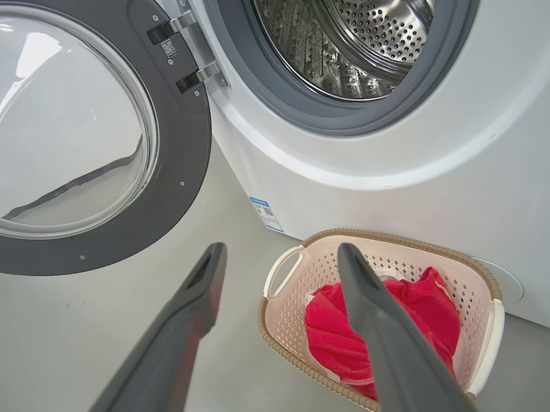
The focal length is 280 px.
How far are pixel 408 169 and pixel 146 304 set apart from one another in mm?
719

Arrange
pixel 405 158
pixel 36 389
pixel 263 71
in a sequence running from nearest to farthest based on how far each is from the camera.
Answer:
1. pixel 405 158
2. pixel 263 71
3. pixel 36 389

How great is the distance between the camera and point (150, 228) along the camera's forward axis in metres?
0.52

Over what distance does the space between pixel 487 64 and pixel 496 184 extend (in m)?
0.12

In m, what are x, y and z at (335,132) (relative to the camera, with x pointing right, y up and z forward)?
(0.088, 0.106, 0.405)

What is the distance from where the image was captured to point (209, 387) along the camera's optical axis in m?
0.51

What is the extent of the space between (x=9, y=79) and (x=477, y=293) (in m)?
0.67

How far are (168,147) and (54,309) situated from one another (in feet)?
2.70

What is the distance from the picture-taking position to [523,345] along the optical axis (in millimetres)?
381

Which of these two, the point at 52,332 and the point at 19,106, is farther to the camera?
the point at 52,332

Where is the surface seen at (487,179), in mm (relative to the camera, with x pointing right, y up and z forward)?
(222, 28, 286)

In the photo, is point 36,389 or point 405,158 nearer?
point 405,158

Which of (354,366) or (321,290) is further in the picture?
(321,290)

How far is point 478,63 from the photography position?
243 millimetres

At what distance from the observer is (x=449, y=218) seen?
349mm

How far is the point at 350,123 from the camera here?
0.38 meters

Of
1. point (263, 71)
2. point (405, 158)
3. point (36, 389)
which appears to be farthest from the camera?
point (36, 389)

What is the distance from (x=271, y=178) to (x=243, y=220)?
0.34m

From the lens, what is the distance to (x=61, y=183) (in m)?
0.42

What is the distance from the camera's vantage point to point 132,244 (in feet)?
1.68

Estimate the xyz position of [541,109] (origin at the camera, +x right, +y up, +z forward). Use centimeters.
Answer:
(21.7, 7.9, 21.9)

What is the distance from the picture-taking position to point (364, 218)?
460 millimetres
